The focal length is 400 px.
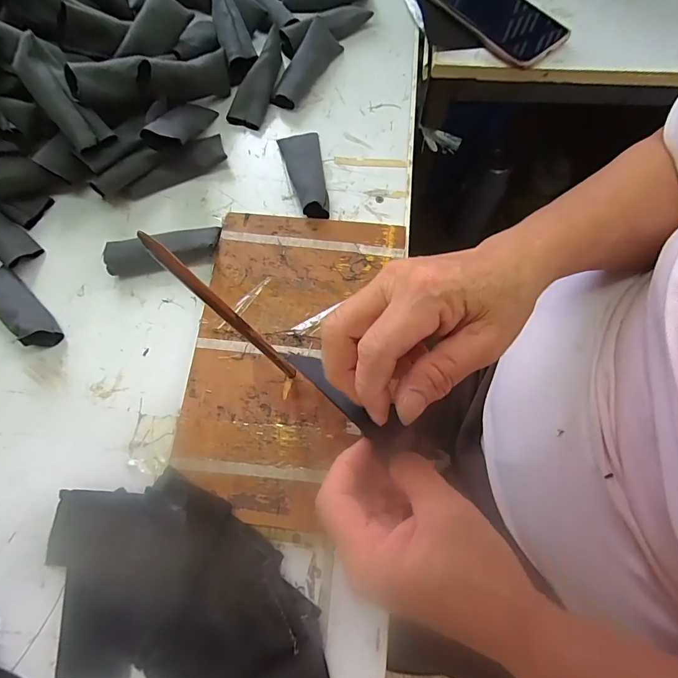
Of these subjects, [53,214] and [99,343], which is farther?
[53,214]

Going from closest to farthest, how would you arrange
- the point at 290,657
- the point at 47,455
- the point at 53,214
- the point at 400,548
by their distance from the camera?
the point at 400,548
the point at 290,657
the point at 47,455
the point at 53,214

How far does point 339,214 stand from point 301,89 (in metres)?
0.147

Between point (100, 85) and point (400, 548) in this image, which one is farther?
point (100, 85)

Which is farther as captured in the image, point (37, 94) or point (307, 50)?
point (307, 50)

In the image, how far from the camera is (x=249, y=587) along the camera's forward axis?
29.4 cm

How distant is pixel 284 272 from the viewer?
0.367 meters

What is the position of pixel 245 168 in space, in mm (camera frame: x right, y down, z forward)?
(-101, -184, 414)

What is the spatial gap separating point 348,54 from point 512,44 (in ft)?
1.300

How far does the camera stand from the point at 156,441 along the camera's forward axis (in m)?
0.340

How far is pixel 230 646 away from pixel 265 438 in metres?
0.142

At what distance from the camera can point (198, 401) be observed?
0.336 meters

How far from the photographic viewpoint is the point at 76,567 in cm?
31.3

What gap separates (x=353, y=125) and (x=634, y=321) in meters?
0.327

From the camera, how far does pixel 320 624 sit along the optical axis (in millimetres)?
297

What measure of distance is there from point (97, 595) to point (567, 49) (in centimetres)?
69.1

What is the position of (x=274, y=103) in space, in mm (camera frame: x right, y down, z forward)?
(-73, -265, 433)

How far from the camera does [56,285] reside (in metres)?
0.384

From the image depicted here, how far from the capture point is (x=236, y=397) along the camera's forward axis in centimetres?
33.6

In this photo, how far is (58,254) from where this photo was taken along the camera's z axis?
39.3 centimetres

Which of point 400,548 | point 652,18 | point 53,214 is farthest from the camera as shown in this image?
point 652,18

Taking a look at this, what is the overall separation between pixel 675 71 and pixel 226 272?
1.728 feet

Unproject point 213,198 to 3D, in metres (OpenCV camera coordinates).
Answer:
(-0.131, -0.146, 0.402)
